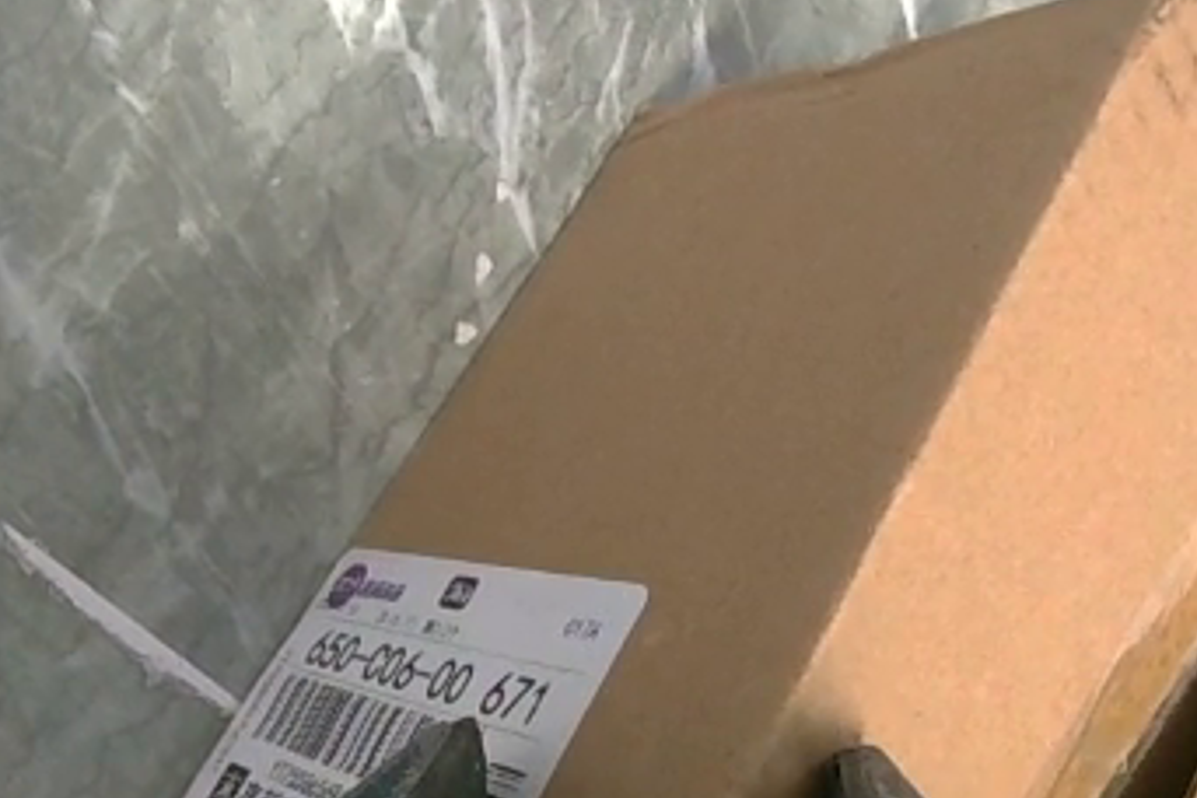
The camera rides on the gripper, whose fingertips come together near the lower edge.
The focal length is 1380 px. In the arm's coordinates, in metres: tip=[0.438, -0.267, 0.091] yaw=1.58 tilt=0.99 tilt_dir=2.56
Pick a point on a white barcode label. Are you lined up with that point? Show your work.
White barcode label: pixel (407, 638)
Where the gripper would land if lowered straight down: (647, 766)
Offset right in the picture ≈ -0.002 m
Offset up in the picture ≈ 0.009 m
Picture right, in the arm's axes = (cos(yaw), sin(yaw)) = (cos(1.58), sin(1.58)) = (-0.009, 1.000)
Picture up, in the arm's axes = (-sin(yaw), cos(yaw)) = (-1.000, -0.009)
Move = offset right × picture right + offset up × picture up = -0.002 × (-0.009, 1.000) + 0.009 × (-1.000, -0.009) = (-0.009, -0.002) m
New position = tip + move = (0.438, -0.267) + (-0.009, -0.002) = (0.429, -0.269) m
Distance to move = √((-0.009)² + (-0.002)²) = 0.009 m
Lined up (within 0.02 m)? 0.009 < 0.02, so yes
